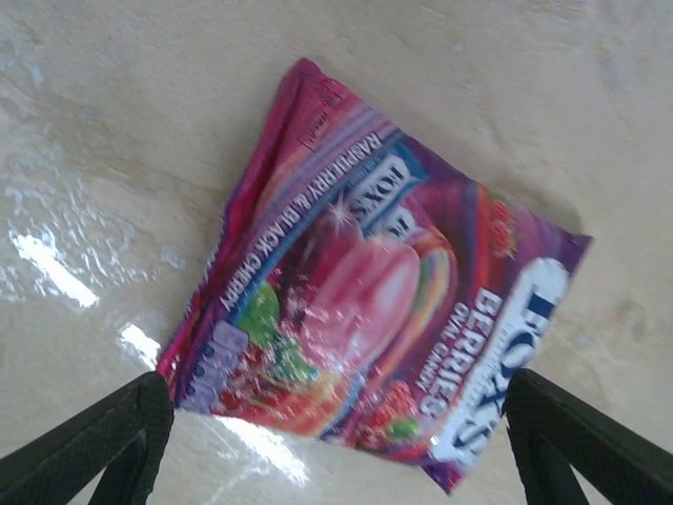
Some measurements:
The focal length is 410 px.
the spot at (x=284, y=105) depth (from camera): 135 mm.
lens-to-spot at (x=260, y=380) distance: 138 mm.
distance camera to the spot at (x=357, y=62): 154 mm.
